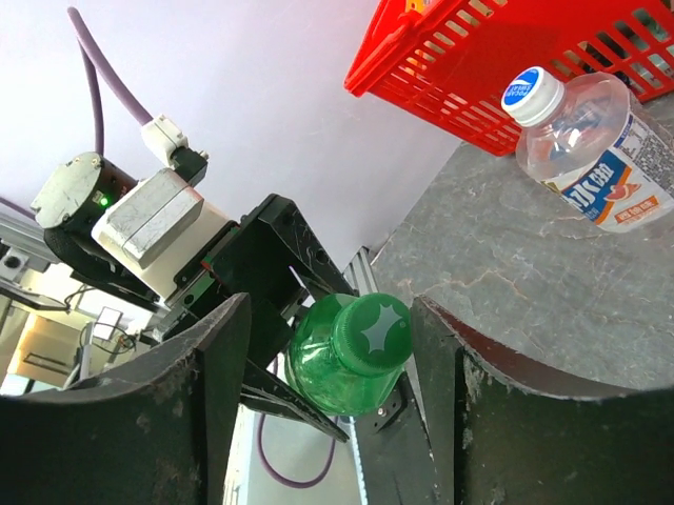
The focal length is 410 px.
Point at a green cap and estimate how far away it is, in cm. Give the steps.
Pixel: (371, 330)
Edges: (372, 294), (372, 375)
Apparent span = 375 - 294 = 81 px
Physical span ≈ 3.0 cm
Distance = focal length × physical span / apparent span = 410 × 3.0 / 81 = 15.2 cm
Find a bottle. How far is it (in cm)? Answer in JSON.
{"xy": [350, 349], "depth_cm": 15.0}
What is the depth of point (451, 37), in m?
0.390
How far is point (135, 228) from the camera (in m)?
0.181
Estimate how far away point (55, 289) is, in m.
0.820
